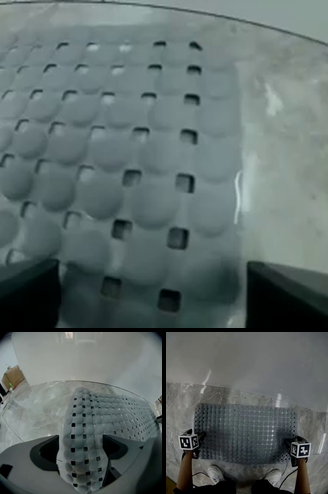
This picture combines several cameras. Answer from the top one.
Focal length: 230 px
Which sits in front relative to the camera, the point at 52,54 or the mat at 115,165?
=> The mat at 115,165.
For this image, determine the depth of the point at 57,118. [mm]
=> Close to 118 mm.
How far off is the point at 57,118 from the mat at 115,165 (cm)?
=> It comes to 4.4 cm.
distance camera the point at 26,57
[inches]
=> It's about 5.3 in away.
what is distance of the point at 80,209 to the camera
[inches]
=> It's 4.1 in away.
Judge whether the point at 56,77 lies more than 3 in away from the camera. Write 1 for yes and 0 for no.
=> 1
